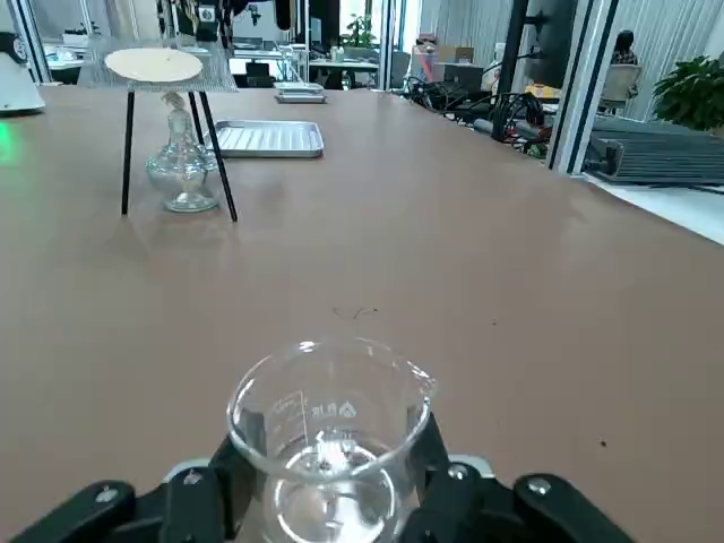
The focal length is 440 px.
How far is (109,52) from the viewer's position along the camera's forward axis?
0.393m

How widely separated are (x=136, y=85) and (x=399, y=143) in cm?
52.2

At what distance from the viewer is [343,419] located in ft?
0.557

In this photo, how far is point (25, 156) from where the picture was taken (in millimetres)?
626

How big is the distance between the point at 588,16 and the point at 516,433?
1.943 feet

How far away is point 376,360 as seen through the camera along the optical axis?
172mm

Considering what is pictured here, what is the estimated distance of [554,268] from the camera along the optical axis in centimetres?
38.2

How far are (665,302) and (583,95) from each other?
0.385 metres

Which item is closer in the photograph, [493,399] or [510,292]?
[493,399]

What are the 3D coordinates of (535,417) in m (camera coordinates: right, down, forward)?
(0.089, 0.075, 0.225)

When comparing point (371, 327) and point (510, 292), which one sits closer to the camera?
point (371, 327)

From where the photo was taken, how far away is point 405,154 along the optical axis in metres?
0.747

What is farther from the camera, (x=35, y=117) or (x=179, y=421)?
(x=35, y=117)

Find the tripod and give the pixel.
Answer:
(128,154)

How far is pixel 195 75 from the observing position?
401 mm

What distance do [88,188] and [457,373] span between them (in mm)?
487

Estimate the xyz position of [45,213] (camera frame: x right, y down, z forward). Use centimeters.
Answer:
(-32.2, -6.1, 44.0)

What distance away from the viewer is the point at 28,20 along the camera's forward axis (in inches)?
53.06
